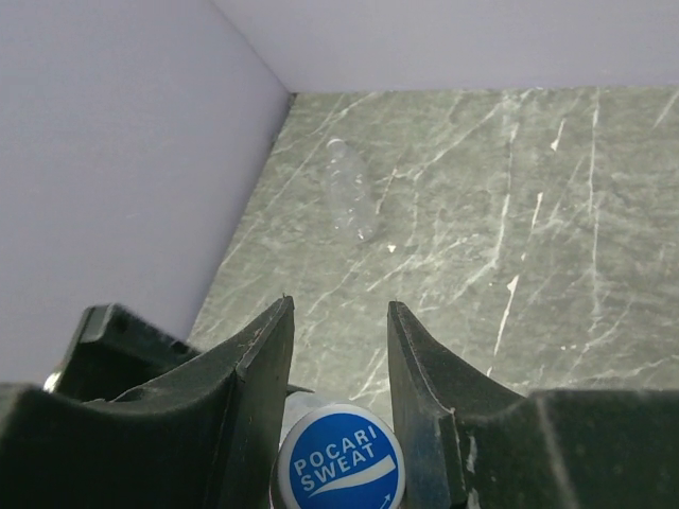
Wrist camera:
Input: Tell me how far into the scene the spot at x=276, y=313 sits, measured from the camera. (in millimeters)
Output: Somewhere near 128mm.
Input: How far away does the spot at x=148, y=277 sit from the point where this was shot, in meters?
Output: That's 0.755m.
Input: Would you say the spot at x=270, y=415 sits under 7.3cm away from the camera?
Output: No
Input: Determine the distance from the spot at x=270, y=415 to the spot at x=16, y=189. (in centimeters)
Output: They're about 63.1cm apart.
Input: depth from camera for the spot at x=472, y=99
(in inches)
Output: Roughly 26.6in from the viewpoint.
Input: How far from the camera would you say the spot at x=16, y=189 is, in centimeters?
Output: Approximately 59.2cm.
